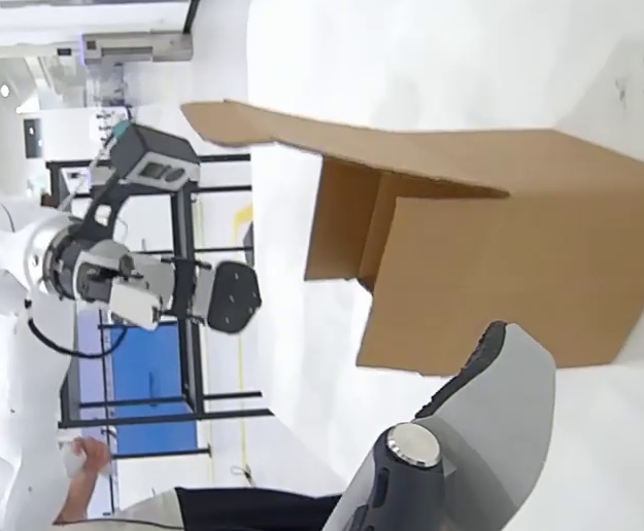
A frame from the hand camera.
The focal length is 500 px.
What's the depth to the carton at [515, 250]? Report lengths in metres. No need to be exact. Roughly 0.19 meters.
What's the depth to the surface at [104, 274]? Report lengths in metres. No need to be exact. Roughly 0.34 meters.
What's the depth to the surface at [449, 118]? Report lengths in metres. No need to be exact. Roughly 0.34 meters.
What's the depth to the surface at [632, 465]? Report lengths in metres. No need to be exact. Roughly 0.23 meters.
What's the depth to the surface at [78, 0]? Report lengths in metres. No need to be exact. Roughly 2.94 meters.
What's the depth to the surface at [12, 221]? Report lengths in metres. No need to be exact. Roughly 0.38 meters.
